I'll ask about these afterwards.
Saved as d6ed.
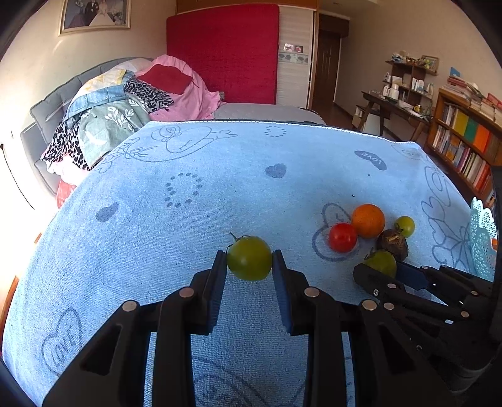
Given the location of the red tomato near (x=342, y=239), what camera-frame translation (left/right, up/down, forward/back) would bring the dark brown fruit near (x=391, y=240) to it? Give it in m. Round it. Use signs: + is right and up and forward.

-0.06, 0.00, 0.01

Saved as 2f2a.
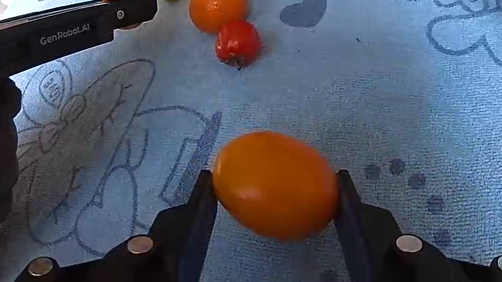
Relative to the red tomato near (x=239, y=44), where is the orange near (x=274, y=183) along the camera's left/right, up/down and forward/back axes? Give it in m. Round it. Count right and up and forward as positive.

0.02, -0.05, -0.09

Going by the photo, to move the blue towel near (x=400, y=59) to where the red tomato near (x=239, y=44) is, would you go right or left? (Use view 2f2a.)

left

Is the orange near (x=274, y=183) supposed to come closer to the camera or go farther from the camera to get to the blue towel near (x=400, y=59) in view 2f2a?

farther

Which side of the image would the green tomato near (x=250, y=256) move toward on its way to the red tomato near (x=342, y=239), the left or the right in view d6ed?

right

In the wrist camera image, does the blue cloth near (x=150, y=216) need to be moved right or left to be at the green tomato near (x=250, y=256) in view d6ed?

right

